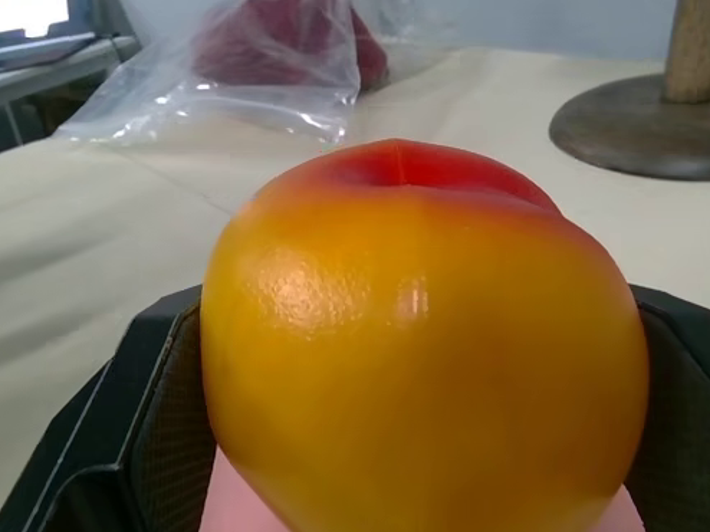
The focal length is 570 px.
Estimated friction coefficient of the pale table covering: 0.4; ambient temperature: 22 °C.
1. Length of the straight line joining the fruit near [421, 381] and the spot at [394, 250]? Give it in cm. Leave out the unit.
1.5
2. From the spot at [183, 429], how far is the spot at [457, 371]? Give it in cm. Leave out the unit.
3.5
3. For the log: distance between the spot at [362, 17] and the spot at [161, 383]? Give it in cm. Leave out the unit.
56.3
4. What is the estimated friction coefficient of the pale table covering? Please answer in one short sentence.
The estimated friction coefficient of the pale table covering is 0.4.
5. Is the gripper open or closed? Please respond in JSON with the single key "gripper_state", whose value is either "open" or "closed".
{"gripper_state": "open"}
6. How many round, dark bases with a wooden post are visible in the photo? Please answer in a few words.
One round base
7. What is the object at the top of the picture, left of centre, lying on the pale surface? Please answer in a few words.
A clear plastic bag with something dark red inside
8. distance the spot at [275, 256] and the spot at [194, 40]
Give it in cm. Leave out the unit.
46.8
